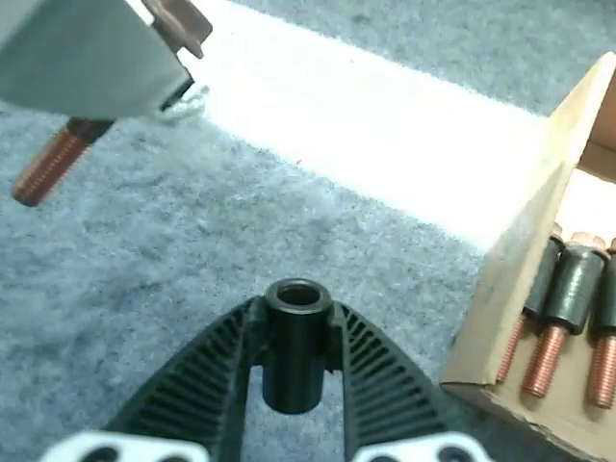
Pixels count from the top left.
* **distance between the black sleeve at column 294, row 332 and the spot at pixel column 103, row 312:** 12.4 centimeters
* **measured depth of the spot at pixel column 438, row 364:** 18.8 centimeters
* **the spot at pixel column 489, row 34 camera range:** 25.2 centimeters
